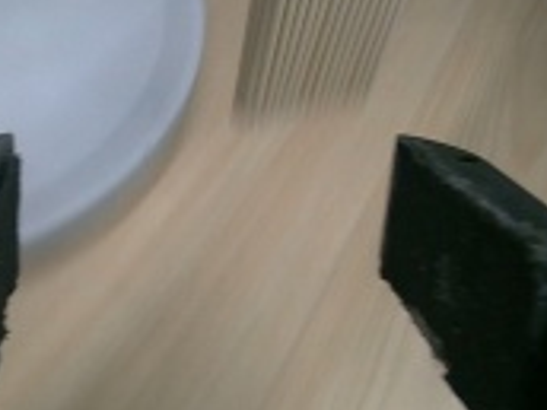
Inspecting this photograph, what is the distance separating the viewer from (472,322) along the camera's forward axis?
91 millimetres

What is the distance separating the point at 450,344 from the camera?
0.10 m

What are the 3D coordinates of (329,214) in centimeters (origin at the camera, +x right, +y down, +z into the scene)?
(1.5, 0.2, 20.8)

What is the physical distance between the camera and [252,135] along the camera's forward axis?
21.6 centimetres

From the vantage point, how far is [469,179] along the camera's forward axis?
0.309 ft

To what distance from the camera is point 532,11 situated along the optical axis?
29.0 cm

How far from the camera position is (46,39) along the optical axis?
7.77 inches

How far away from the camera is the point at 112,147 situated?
18.5 centimetres

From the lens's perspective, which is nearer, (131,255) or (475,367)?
(475,367)

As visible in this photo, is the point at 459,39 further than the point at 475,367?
Yes

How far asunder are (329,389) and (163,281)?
49 mm

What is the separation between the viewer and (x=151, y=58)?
20.6 cm

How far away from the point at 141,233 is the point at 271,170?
0.05m

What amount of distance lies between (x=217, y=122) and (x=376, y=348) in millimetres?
79

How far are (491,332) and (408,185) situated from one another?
0.03m

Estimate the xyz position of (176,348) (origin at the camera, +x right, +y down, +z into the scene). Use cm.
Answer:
(-2.4, 3.5, 17.3)

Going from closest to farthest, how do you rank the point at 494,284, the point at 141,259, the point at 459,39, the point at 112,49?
the point at 494,284, the point at 141,259, the point at 112,49, the point at 459,39
